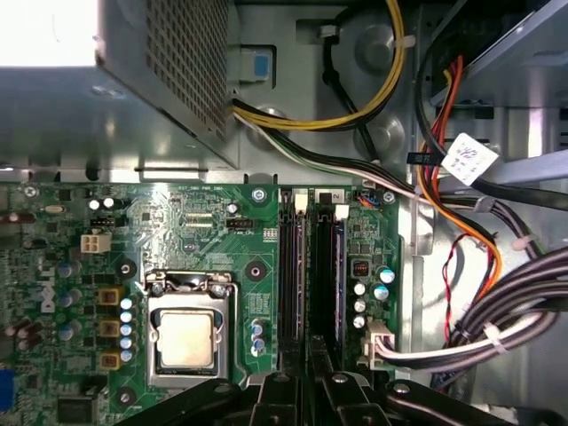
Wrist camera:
Q1. Is a CPU socket visible? Return a boolean.
A1. True

Q2. Is it more than 26 centimeters from the camera to the spot at (x=141, y=323)? Return a boolean.
A2. False

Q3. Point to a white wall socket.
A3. No white wall socket in view, so I can't say.

